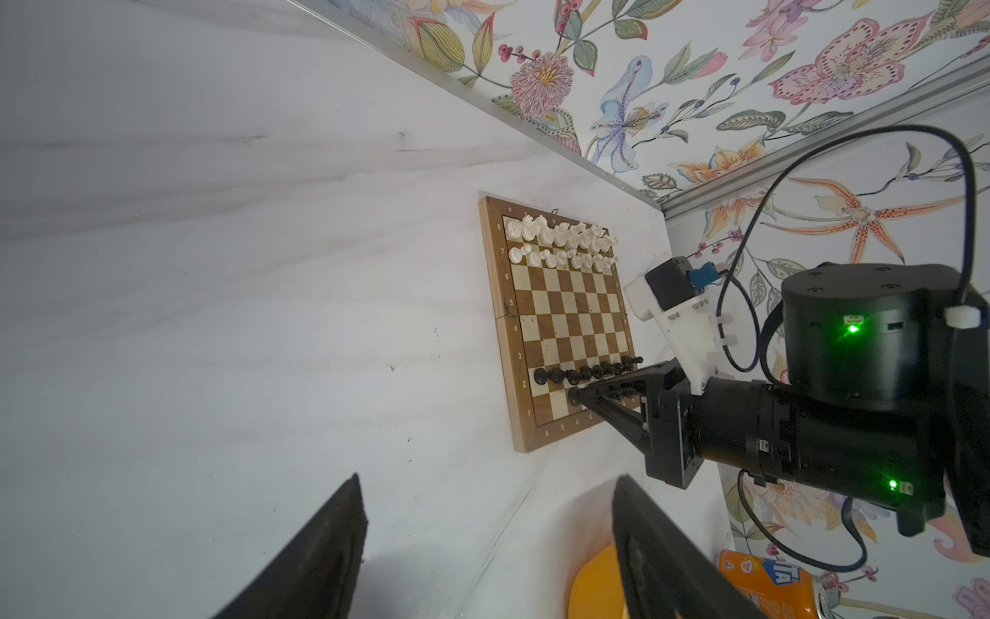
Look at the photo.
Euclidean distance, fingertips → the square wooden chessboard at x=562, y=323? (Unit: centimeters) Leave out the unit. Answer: 31.3
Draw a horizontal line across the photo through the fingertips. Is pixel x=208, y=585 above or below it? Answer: below
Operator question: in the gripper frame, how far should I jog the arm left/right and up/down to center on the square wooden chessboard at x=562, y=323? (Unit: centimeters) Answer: right 8.5, then down 11.1
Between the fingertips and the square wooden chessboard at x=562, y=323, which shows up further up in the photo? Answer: the square wooden chessboard at x=562, y=323
